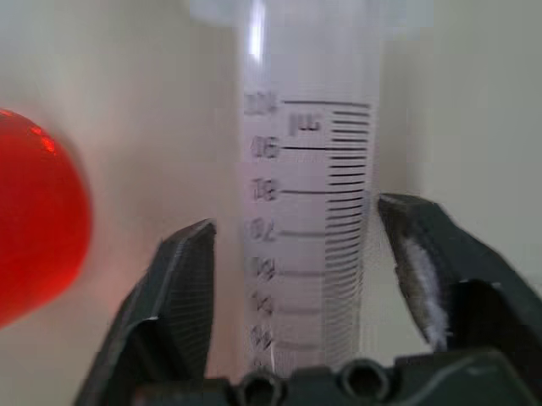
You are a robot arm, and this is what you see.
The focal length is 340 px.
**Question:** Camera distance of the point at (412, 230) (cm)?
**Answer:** 7.4 cm, roughly.

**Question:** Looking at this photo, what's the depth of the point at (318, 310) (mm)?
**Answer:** The camera is 84 mm from the point at (318, 310).

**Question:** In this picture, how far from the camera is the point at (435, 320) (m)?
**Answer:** It's roughly 0.068 m from the lens.

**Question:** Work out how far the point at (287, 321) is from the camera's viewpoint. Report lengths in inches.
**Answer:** 3.4 in or so.

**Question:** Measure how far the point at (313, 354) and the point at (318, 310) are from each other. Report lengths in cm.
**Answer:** I'd say 1.3 cm.

